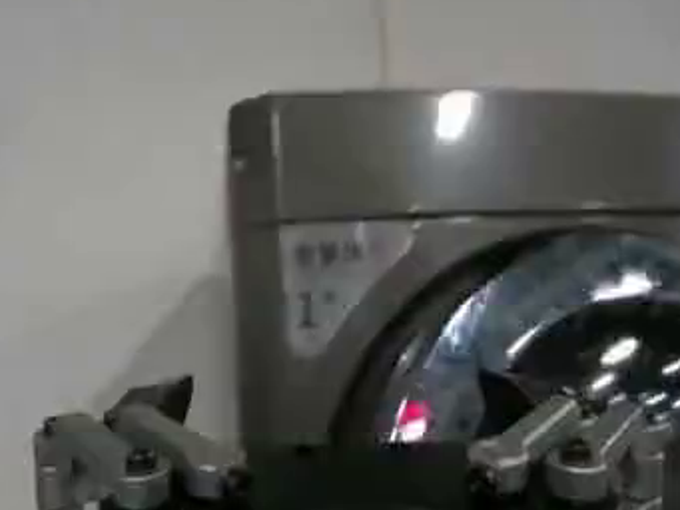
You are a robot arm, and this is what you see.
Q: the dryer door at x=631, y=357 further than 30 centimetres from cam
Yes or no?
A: Yes.
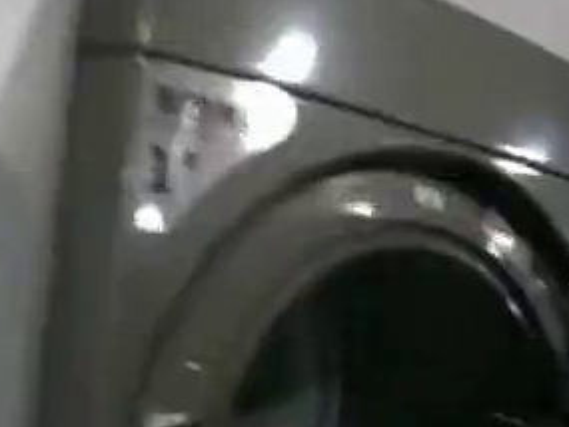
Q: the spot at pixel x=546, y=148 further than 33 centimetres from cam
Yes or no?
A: Yes.
